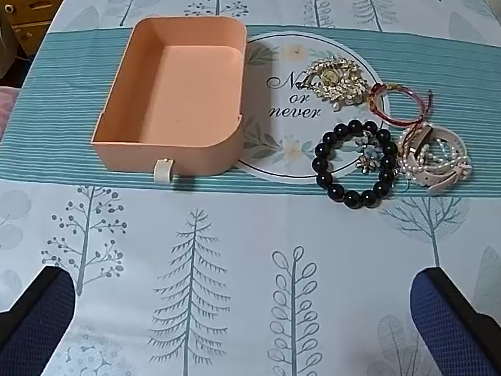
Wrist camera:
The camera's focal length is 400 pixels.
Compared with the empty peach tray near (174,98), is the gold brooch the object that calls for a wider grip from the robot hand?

No.

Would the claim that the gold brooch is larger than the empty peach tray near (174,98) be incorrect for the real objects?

Yes.

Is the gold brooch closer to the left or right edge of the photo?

Right.

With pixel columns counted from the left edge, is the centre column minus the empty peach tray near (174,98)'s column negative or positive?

Positive.

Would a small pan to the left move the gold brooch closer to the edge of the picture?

Yes.

